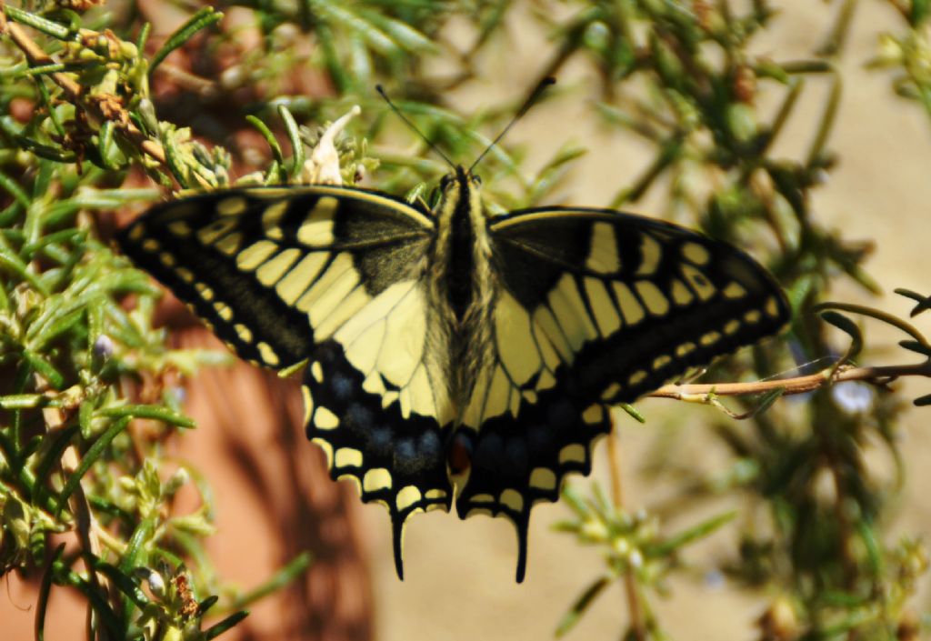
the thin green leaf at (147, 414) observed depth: 15cm
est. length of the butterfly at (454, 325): 7cm
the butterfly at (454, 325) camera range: 17cm
